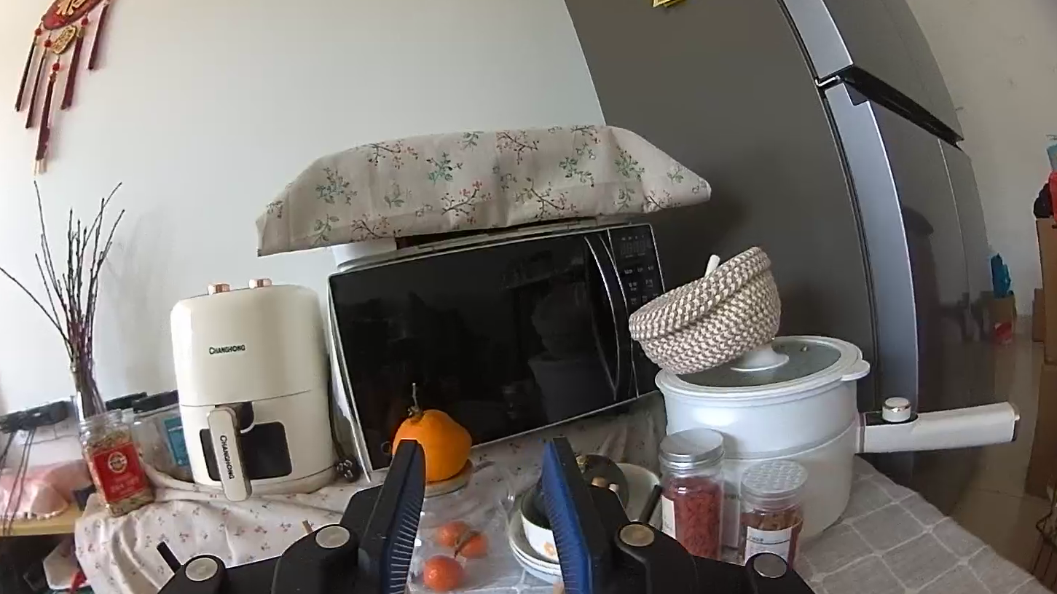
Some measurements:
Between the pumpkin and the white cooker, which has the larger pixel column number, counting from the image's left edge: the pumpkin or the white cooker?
the white cooker
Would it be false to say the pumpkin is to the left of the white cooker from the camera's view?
no
